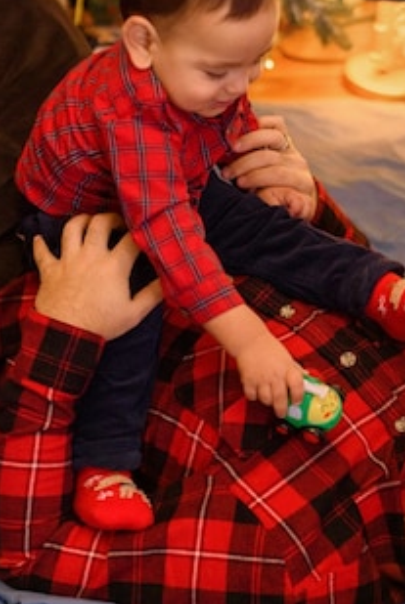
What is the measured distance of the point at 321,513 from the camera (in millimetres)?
1450

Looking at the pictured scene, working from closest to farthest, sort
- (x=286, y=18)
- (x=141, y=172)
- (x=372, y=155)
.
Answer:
1. (x=141, y=172)
2. (x=372, y=155)
3. (x=286, y=18)

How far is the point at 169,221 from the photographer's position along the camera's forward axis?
1.39 meters

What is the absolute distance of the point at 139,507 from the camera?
1444 mm

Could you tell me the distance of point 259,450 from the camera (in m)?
1.48

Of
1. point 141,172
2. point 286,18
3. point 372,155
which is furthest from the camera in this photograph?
point 286,18

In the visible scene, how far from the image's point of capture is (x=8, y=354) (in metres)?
1.59

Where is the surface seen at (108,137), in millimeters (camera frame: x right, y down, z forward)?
(-112, -196, 1393)

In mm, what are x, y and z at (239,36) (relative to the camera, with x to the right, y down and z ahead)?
(41, -294, 1287)

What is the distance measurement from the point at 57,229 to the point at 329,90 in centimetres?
139

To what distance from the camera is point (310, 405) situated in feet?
4.66

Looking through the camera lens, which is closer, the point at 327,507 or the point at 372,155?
the point at 327,507

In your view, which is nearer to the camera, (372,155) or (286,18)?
(372,155)

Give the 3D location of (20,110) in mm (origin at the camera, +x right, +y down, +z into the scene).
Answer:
(-289, -305, 1861)

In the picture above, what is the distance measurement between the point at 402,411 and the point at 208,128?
0.45 m

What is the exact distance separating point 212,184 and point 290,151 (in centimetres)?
16

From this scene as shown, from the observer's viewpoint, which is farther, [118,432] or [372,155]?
[372,155]

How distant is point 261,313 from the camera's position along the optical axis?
5.36 feet

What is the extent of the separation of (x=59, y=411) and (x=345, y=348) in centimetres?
40

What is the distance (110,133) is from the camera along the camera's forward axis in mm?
1390

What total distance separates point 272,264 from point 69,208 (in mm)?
297

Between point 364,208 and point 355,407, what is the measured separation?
0.77 metres

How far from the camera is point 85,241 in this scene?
153 cm
